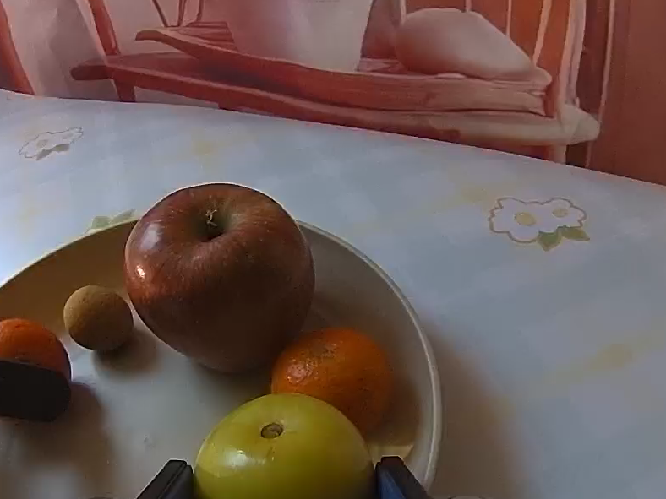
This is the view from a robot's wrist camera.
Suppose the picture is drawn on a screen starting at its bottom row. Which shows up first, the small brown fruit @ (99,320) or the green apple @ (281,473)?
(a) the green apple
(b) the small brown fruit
(a) the green apple
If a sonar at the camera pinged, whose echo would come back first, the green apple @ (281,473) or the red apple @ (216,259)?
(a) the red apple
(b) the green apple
(b) the green apple
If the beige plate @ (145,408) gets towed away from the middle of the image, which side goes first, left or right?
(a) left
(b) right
(a) left
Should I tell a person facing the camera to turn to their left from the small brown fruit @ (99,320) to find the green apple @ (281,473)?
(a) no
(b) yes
(b) yes
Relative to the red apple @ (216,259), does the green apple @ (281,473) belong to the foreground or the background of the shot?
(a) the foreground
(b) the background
(a) the foreground
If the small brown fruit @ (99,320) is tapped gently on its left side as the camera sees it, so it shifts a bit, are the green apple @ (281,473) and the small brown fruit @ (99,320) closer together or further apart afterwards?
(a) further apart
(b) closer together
(b) closer together
